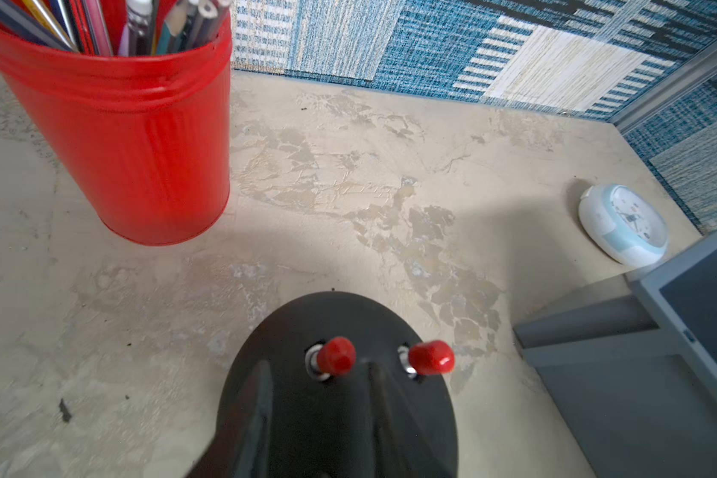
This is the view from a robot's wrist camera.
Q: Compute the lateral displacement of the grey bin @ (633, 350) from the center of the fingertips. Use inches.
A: right: 8.1
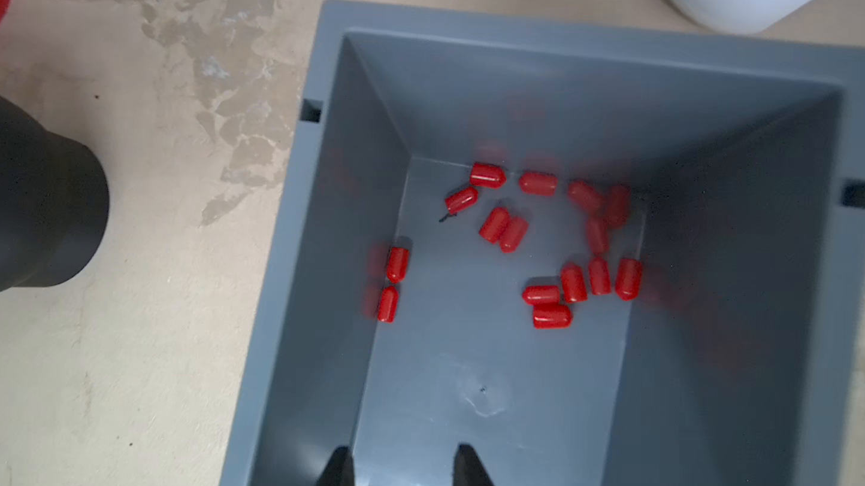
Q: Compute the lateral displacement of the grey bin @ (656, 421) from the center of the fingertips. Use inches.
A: right: 4.0
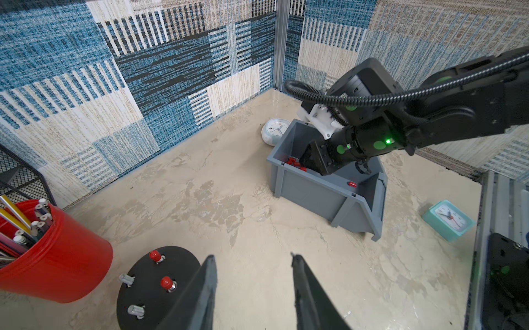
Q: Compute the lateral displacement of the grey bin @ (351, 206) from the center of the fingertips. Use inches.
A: right: 7.0
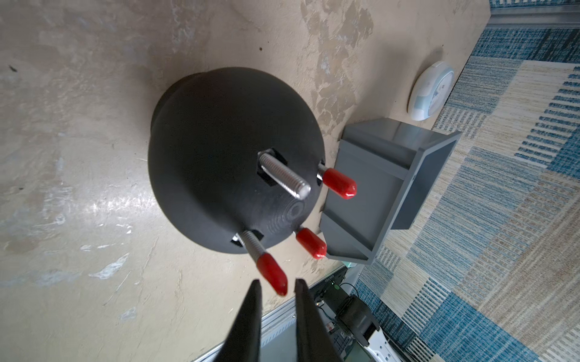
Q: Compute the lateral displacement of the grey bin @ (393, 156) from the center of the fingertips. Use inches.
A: right: 5.8
